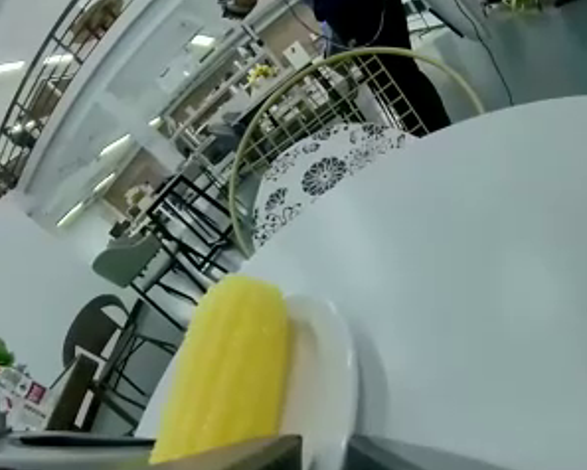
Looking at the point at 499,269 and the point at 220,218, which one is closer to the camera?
the point at 499,269

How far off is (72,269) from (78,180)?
7.430 feet

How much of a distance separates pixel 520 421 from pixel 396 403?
48mm

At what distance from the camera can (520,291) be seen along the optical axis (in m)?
0.099

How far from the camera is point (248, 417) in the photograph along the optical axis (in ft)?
0.382

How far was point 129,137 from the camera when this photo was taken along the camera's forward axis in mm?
4416

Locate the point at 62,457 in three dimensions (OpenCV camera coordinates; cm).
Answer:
(-11.3, 9.7, 9.8)

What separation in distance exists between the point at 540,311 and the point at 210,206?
10.724ft

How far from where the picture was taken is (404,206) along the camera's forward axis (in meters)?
0.190

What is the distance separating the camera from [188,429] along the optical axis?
111 millimetres

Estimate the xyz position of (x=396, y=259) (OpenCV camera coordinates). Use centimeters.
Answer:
(5.7, 1.3, 16.0)

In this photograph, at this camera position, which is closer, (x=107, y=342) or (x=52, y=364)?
(x=107, y=342)

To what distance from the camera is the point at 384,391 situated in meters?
0.109

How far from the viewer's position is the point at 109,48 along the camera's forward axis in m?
3.630

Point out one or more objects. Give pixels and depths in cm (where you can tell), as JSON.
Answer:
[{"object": "corn", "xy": [224, 372], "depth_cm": 11.5}, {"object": "plate", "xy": [333, 372]}]

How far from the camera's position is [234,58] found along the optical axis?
165.76 inches

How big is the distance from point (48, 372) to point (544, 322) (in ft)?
10.798

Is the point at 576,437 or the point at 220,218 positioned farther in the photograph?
the point at 220,218
